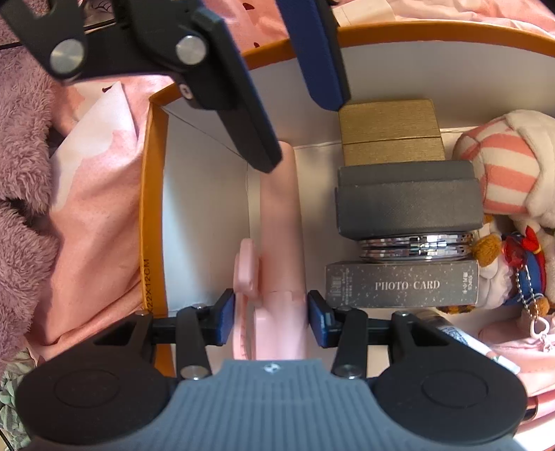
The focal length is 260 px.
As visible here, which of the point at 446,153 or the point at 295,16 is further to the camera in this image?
the point at 446,153

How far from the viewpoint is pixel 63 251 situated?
141mm

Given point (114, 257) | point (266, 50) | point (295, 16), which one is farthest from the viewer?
point (114, 257)

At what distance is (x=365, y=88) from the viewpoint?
12.5cm

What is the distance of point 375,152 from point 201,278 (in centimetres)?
12.6

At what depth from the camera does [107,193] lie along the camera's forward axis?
0.469 ft

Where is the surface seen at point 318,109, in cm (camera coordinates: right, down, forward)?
(2.6, -7.3, 15.3)

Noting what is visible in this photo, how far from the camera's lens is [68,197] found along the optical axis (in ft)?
0.45

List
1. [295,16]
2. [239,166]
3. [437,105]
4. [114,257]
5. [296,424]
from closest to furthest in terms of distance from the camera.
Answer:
[296,424] < [295,16] < [437,105] < [114,257] < [239,166]

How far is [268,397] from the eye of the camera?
47 mm

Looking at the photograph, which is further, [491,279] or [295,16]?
[491,279]

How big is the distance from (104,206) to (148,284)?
7.2 centimetres

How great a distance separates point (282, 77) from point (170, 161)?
3.04 inches

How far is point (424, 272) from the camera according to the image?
12.0 centimetres

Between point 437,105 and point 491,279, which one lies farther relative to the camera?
point 437,105

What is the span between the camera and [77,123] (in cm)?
14.9

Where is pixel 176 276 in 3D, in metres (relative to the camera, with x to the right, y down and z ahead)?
(-0.055, 0.028, 0.134)

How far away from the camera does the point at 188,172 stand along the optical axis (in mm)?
154

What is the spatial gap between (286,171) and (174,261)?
0.09m

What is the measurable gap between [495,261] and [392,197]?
0.08 m

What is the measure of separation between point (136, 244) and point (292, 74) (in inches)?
5.87

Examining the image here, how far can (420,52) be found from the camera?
8.9 centimetres

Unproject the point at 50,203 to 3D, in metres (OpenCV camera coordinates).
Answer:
(-0.162, -0.017, 0.135)
